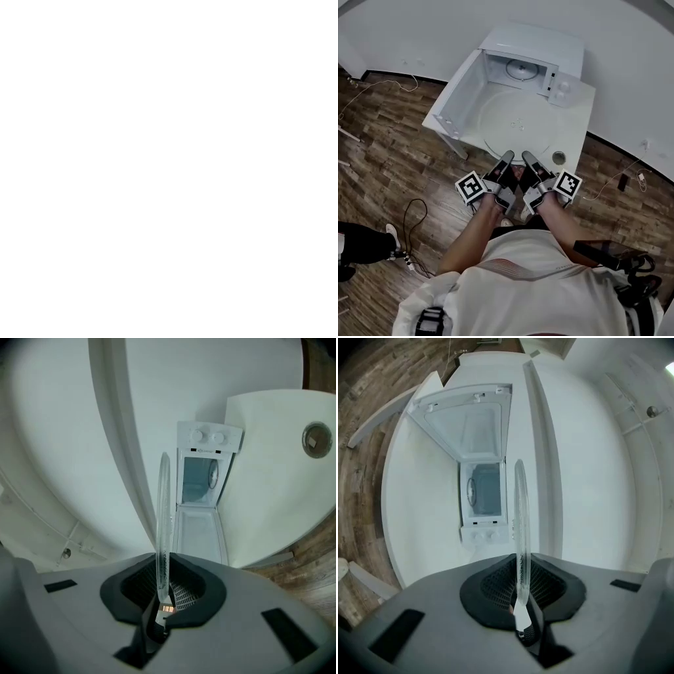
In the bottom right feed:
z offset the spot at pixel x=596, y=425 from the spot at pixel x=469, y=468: 9.2 inches.
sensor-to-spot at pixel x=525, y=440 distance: 34.7 inches.
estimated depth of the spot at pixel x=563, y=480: 29.0 inches.
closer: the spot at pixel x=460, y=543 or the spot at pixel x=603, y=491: The spot at pixel x=460, y=543.
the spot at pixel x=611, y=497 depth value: 30.6 inches.
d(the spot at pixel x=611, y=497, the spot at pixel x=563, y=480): 29.7 inches.
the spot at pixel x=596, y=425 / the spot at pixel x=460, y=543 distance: 77.1 inches.
